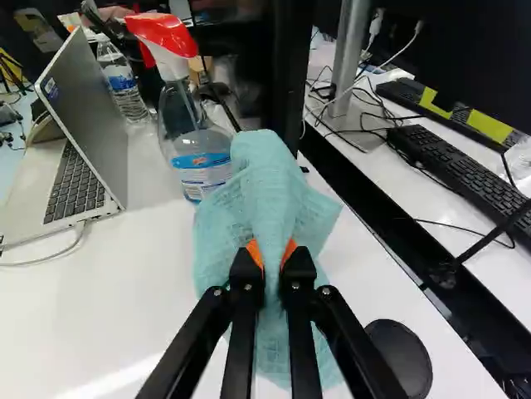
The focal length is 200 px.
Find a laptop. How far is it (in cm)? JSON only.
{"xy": [70, 179], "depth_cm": 39.4}
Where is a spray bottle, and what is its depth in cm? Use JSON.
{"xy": [194, 145], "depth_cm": 28.3}
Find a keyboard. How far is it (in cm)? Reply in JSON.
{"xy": [78, 193], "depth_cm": 37.5}
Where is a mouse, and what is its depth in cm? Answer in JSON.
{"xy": [404, 352], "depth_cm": 24.1}
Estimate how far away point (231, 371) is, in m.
0.08
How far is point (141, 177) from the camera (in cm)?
42.8
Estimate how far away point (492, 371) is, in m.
0.24
